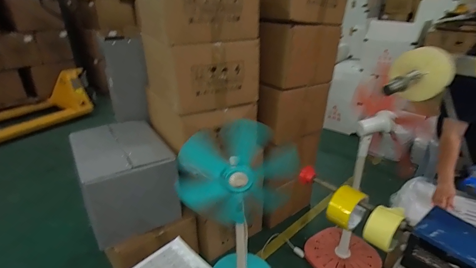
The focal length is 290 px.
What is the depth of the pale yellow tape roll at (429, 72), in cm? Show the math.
Edges: (388, 73), (455, 73)
Actual size ≈ 10.3 cm
Size in the image = 455 − 388 = 67 px
Depth = focal length × actual size ÷ size in the image = 290 × 10.3 ÷ 67 = 44.6 cm
